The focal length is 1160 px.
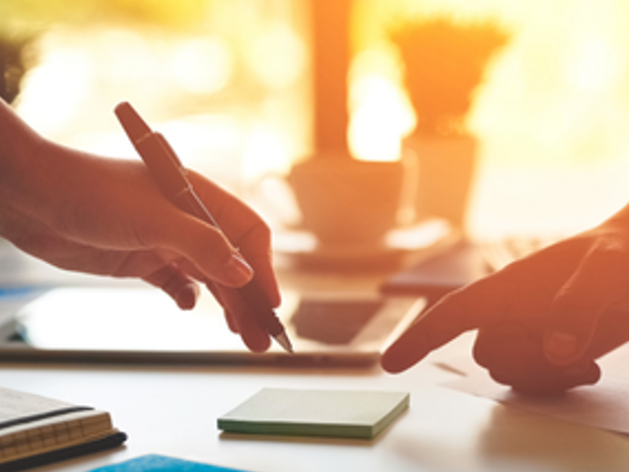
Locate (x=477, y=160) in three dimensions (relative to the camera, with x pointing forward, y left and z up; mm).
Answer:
(1720, -238, 111)

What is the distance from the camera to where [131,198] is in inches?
35.6

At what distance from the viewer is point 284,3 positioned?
387cm

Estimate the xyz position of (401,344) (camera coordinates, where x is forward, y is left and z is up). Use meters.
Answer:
(0.82, -0.06, -0.08)

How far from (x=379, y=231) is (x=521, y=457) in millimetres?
826

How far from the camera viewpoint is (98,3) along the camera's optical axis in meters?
4.23

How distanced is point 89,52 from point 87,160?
351 cm

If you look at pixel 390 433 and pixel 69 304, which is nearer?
pixel 390 433

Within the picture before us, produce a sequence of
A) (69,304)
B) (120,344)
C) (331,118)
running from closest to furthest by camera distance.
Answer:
(120,344), (69,304), (331,118)

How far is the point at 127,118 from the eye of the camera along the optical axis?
0.91 metres

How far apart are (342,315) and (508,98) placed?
3.04 m

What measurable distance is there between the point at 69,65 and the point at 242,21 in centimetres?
72

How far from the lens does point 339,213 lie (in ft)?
4.89

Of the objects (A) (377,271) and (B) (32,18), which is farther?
(B) (32,18)

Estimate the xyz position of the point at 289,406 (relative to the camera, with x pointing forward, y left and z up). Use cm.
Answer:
(77, 2, -11)

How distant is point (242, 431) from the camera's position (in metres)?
0.73

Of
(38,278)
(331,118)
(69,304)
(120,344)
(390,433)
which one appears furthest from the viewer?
(331,118)

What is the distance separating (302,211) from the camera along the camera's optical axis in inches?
59.6

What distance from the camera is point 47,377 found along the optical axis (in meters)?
0.91

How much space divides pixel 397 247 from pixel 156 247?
1.98 feet

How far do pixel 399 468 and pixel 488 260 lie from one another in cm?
65

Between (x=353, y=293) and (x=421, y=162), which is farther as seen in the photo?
(x=421, y=162)

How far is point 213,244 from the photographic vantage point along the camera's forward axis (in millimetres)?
864
